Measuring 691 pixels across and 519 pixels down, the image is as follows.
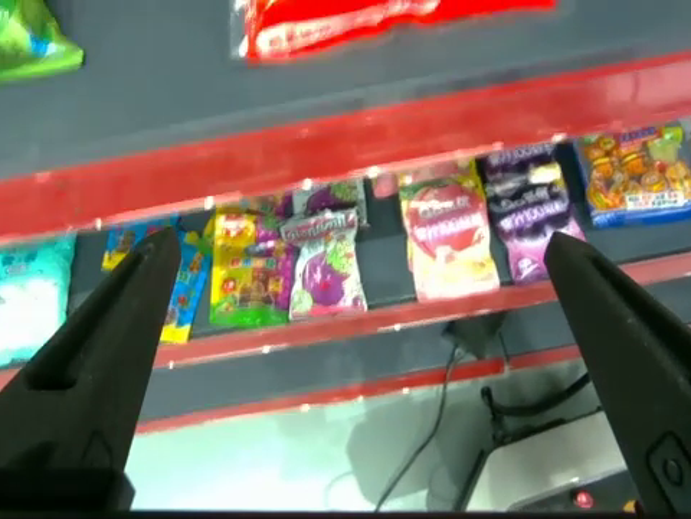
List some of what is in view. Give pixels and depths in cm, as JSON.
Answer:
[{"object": "small packets", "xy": [303, 268], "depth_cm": 65.1}]

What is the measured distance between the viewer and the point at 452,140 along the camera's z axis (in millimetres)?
277

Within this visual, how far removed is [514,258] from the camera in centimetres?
64.9

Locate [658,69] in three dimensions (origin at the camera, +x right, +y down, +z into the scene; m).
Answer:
(0.172, -0.104, 0.264)

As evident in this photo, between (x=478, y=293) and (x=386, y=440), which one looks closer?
(x=478, y=293)

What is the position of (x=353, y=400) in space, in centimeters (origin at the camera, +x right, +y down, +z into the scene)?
(1.8, 31.5, 104.9)

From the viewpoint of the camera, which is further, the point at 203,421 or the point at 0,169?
the point at 203,421

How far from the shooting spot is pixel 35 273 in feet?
2.262

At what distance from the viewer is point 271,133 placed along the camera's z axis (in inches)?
10.32

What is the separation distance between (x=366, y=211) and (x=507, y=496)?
1.926 ft

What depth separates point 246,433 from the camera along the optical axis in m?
1.070

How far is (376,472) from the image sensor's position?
103.6 centimetres

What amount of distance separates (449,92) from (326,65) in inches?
2.83

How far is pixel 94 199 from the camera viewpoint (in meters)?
0.275

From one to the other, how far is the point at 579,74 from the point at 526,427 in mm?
957

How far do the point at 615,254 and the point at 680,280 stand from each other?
1.775ft

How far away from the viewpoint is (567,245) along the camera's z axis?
12.1 centimetres

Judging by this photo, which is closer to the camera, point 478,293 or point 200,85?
point 200,85
